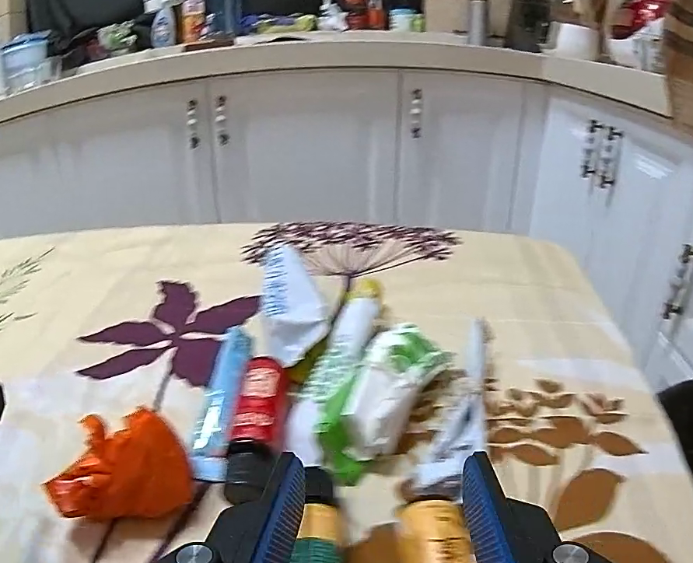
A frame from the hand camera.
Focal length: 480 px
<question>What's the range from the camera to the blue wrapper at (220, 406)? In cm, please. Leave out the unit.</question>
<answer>20.3</answer>
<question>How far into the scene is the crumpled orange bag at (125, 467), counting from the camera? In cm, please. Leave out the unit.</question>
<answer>15.1</answer>
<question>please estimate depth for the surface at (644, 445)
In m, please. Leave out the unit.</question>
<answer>0.180</answer>
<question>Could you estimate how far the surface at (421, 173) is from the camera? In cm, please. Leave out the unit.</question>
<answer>111.9</answer>
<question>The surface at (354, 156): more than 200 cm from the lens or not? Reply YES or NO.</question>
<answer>NO</answer>
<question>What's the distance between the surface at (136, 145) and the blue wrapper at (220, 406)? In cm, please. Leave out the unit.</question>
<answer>104.5</answer>
